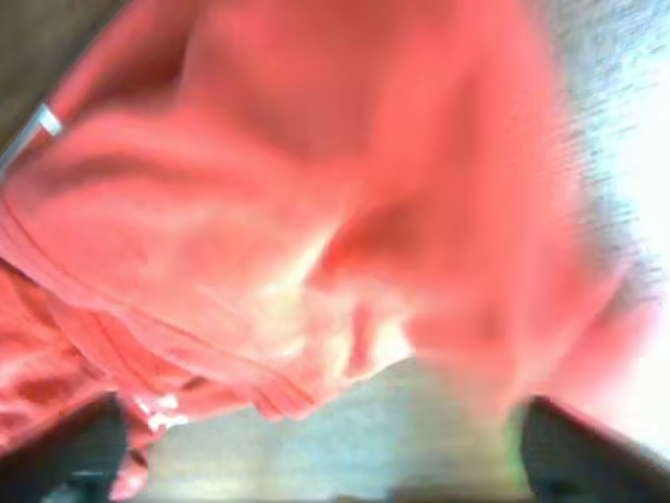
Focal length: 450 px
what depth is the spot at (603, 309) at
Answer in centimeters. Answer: 17.3
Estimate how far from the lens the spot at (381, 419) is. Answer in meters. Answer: 0.250
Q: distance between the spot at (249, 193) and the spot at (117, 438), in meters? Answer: 0.086
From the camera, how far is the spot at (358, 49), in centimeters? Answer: 12.7
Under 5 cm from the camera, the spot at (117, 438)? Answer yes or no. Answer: No.
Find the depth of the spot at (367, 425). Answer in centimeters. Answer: 25.5
